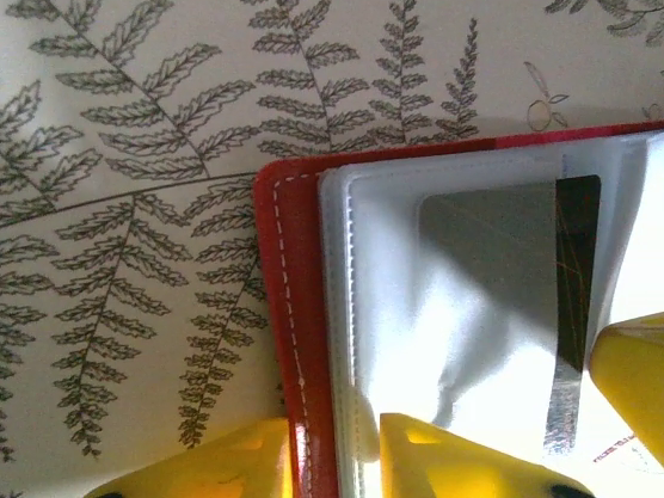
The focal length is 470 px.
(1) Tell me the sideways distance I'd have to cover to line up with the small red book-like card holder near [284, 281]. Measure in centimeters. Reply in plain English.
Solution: That's 1.0 cm to the left.
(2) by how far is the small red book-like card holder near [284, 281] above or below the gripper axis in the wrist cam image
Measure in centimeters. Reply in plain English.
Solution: Approximately 3.1 cm up.
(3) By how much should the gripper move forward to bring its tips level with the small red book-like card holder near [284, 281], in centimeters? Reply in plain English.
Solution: 1.0 cm along the approach axis.
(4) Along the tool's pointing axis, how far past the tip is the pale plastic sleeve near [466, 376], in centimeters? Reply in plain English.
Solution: About 2.0 cm along the axis.
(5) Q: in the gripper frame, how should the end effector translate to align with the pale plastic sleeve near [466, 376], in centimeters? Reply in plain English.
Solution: Move 3.2 cm to the right and 0.0 cm up to align with the pale plastic sleeve near [466, 376].
